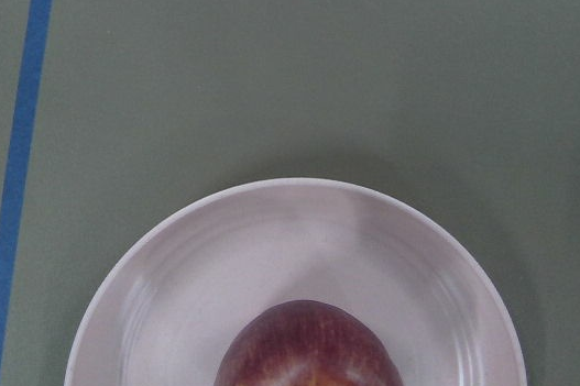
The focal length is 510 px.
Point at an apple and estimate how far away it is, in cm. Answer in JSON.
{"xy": [307, 356], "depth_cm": 19.6}
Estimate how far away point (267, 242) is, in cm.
24.0
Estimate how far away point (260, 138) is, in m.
0.248
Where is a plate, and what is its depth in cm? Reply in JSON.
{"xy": [197, 268], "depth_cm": 23.7}
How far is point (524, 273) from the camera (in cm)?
25.1
